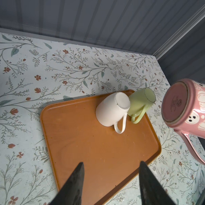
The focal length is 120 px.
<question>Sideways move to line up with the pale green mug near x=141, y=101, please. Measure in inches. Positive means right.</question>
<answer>+4.1</answer>
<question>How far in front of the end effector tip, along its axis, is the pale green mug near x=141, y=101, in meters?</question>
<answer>0.285</answer>
